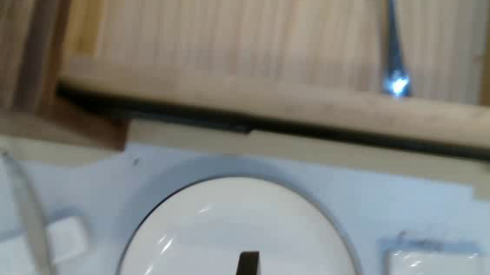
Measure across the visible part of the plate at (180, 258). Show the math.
True size ≈ 17.5 cm
Opposite edges: (128, 247), (357, 270)
Size in pixels = √((357 − 128)² + (270 − 247)²) = 230 px
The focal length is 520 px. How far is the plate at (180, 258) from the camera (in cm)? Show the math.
Distance = focal length × true size / size in pixels = 520 × 17.5 / 230 = 39.6 cm
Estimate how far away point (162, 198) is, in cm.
42.6
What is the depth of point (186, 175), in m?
0.427
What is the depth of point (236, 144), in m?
0.428
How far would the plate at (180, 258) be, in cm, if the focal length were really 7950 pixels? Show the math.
Distance = focal length × true size / size in pixels = 7950 × 17.5 / 230 = 604.9 cm
